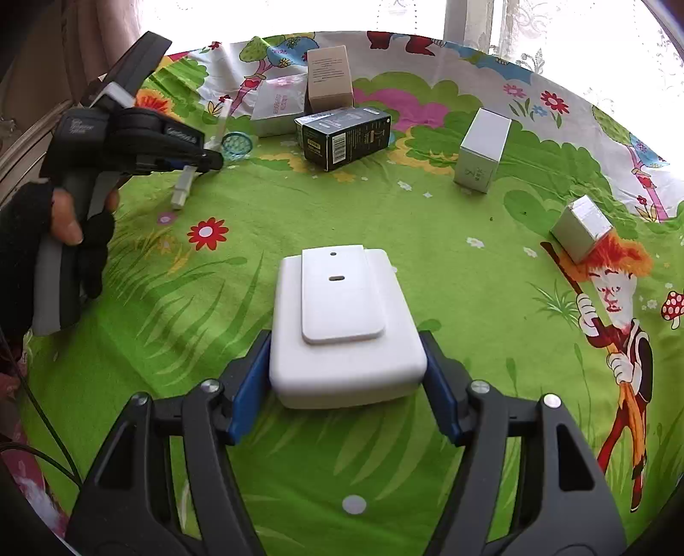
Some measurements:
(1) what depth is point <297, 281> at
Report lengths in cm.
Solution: Roughly 12.3 centimetres.
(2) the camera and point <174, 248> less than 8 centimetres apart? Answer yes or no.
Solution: No.
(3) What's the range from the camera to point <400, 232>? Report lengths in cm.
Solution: Roughly 17.6 centimetres.
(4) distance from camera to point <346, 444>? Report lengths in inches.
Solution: Roughly 3.7 inches.
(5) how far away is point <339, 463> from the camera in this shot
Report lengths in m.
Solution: Roughly 0.088 metres.
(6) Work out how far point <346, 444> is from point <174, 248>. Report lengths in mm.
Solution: Roughly 172 millimetres.
